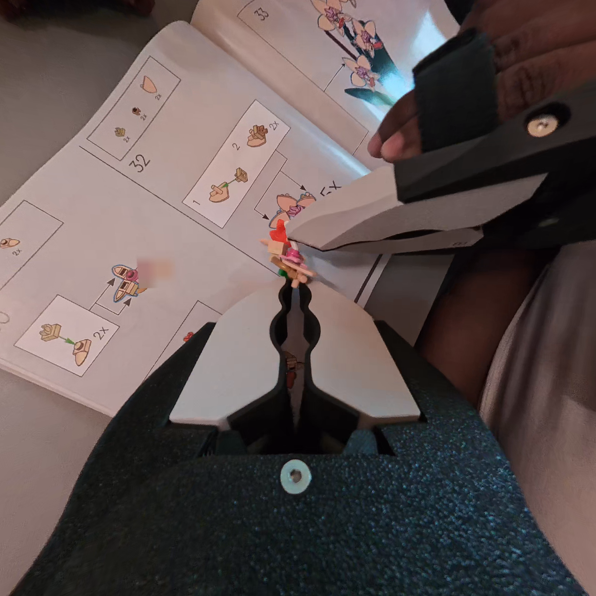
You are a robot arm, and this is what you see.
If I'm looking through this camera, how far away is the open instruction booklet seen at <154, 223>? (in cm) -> Estimated at 13.2 centimeters.
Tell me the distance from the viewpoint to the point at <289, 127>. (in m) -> 0.162 meters from the camera.
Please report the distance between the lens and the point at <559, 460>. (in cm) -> It's about 12.8 centimeters away.
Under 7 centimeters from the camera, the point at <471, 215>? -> no
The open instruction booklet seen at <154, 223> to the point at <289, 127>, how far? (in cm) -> Looks like 10.1 centimeters.
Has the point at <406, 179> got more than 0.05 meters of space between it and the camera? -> yes
